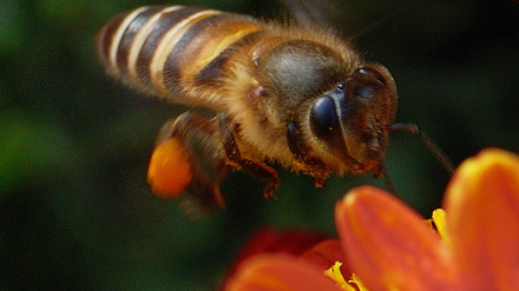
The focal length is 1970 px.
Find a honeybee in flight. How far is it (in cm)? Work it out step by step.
Position in the image: (250, 98)
Opposite edges: (102, 60), (415, 131)
Size in pixels = √((415 − 102)² + (131 − 60)²) = 321 px
Actual size ≈ 1.2 cm
Depth = focal length × actual size ÷ size in pixels = 1970 × 1.2 ÷ 321 = 7.4 cm
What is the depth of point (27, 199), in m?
0.098
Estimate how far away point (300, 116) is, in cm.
7.2
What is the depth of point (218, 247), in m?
0.099
